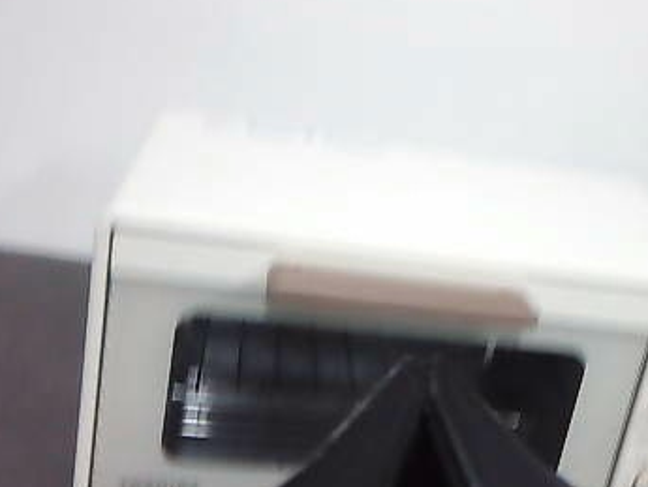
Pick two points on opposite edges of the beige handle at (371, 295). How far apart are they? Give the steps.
True size ~ 13.7 cm
Edges: (266, 283), (535, 314)
Size in the image = sqrt((535 - 266)**2 + (314 - 283)**2) = 271 px
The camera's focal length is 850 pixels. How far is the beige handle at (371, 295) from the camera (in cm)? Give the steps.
Distance from the camera = focal length * true size / size in the image = 850 * 13.7 / 271 = 43.0 cm
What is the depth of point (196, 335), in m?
0.436
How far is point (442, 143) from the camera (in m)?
0.836
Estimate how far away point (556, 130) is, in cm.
84.3
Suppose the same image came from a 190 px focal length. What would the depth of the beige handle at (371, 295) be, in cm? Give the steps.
Distance from the camera = focal length * true size / size in the image = 190 * 13.7 / 271 = 9.6 cm
